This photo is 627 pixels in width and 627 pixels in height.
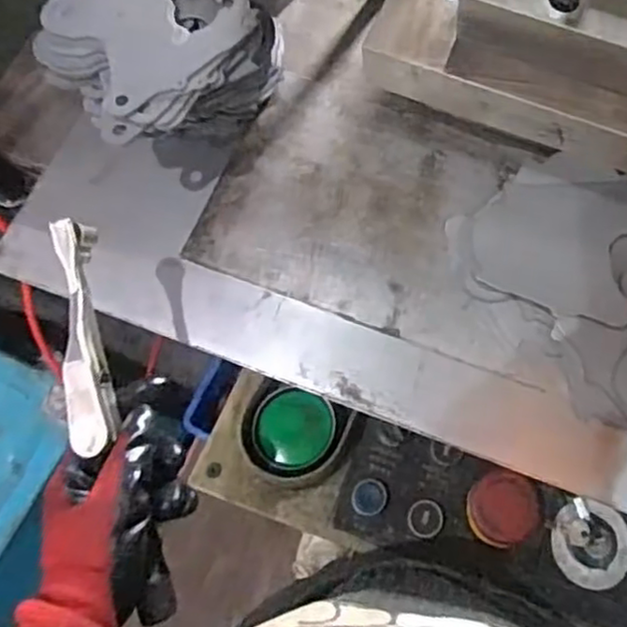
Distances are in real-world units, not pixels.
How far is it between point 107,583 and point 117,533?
0.027 metres

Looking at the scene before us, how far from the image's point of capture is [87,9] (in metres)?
0.557

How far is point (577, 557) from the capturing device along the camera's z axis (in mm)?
565

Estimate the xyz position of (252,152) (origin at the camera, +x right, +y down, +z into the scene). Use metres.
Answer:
(-0.053, -0.153, 0.616)

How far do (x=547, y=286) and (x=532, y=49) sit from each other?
19.4 centimetres

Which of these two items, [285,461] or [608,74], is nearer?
[608,74]

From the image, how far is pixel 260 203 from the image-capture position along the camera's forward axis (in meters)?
0.605

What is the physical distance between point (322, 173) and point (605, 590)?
0.431 m

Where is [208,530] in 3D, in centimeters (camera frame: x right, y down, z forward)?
(-18.3, 39.9, 139.9)

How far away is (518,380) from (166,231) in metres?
0.333

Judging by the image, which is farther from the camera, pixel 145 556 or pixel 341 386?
pixel 341 386

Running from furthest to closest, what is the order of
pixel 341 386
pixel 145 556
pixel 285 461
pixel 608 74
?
pixel 285 461
pixel 341 386
pixel 145 556
pixel 608 74

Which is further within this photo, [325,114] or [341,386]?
[325,114]

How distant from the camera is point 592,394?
0.503 m

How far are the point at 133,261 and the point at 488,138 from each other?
1.100 ft

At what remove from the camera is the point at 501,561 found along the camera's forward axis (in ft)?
1.880

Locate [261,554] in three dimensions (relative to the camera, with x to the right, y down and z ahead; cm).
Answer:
(-8.3, 45.0, 139.9)

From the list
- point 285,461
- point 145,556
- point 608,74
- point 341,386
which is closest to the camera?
point 608,74

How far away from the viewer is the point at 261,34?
1.748ft

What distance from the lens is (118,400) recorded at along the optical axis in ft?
1.611

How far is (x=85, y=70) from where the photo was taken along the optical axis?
53.7 cm

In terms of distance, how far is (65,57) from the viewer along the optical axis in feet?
1.797

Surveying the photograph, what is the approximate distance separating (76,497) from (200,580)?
0.996m
